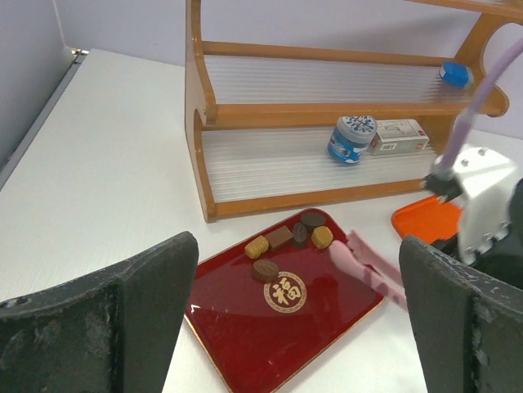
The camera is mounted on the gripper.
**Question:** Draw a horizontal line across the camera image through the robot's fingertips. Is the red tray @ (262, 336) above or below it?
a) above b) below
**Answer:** b

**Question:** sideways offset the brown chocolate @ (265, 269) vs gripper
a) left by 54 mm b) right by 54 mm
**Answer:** a

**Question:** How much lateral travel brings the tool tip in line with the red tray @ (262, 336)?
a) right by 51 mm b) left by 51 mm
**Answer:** b

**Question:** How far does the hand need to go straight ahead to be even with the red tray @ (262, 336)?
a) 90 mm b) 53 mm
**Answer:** b

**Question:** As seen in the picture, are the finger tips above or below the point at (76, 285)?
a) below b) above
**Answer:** b

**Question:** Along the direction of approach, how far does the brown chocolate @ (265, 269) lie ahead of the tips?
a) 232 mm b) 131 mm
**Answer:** b

